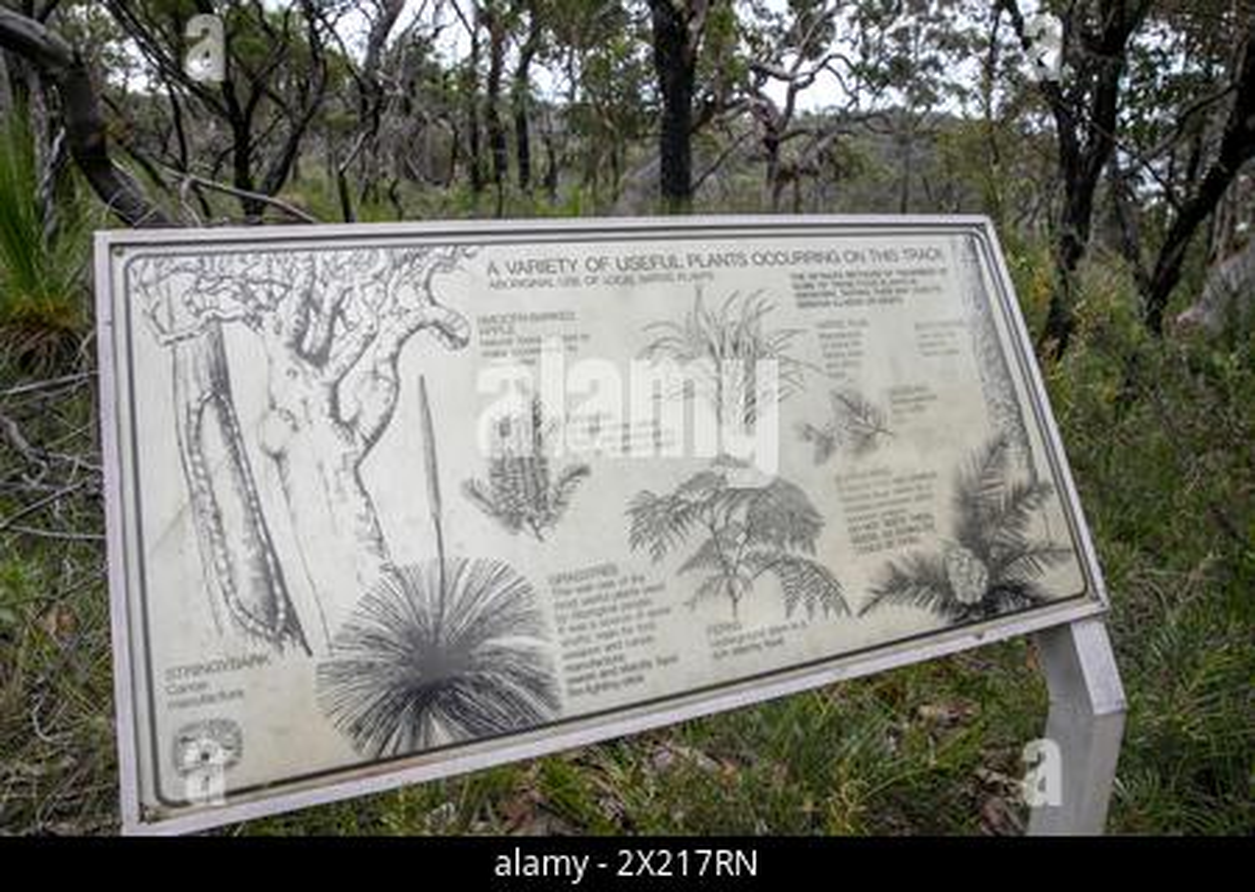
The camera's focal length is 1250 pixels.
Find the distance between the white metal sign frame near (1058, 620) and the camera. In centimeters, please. 104cm.
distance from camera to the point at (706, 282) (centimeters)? 101cm.
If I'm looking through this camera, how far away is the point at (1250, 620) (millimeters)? 1361mm.
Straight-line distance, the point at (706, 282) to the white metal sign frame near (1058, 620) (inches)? 16in.
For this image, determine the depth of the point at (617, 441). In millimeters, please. 941mm.
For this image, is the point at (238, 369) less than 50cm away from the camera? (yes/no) No.
